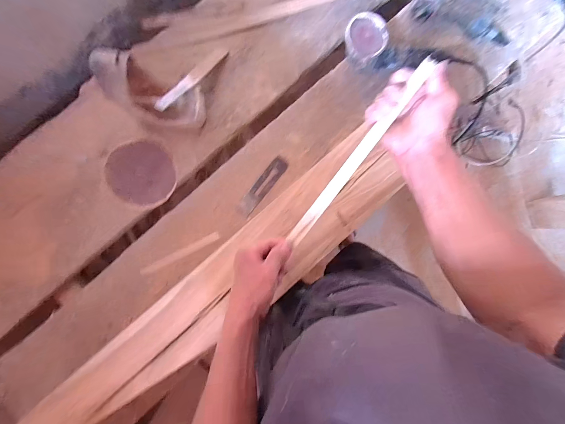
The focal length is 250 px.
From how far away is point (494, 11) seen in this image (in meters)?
0.678

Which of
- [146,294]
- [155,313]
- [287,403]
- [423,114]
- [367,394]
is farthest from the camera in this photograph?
[146,294]

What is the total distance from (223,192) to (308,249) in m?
0.270

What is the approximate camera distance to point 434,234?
1.090 ft

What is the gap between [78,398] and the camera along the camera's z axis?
47.4cm

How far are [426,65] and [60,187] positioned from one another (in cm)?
85.6

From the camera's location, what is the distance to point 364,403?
199mm

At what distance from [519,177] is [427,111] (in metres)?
1.631

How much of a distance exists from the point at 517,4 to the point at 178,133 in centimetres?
99.4

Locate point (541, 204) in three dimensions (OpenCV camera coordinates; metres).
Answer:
(1.379, -0.041, 1.365)

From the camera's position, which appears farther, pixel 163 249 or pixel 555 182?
pixel 555 182

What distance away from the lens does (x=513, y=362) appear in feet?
0.639

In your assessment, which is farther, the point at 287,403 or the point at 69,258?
the point at 69,258

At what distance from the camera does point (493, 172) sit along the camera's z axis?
1399 millimetres

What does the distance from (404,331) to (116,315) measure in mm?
670

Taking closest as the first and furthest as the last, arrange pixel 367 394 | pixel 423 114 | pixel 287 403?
pixel 367 394 → pixel 287 403 → pixel 423 114

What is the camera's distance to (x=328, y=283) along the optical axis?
48.3 centimetres

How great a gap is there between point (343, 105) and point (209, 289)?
1.806 feet

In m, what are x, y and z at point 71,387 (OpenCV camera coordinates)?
(-0.397, 0.329, 0.471)

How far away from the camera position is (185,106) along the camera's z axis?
0.591 meters

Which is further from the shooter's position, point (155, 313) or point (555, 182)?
point (555, 182)

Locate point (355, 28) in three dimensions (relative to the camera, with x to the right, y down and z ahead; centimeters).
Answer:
(15.8, -40.0, 55.2)

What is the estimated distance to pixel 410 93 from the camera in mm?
354
